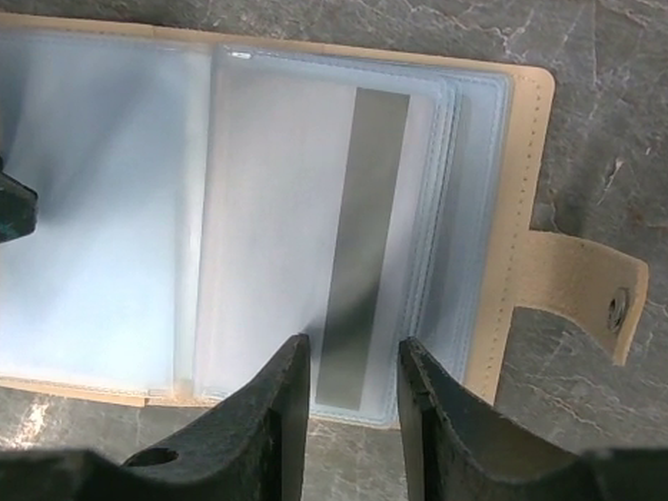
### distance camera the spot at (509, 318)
Looks like 15.3 centimetres.

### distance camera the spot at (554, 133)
Looks like 14.5 centimetres.

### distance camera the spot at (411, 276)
Looks like 15.5 centimetres.

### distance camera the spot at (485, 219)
Looks like 15.0 centimetres.

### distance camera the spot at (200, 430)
Looks like 8.7 centimetres.

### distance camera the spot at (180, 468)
Looks like 6.8 centimetres.

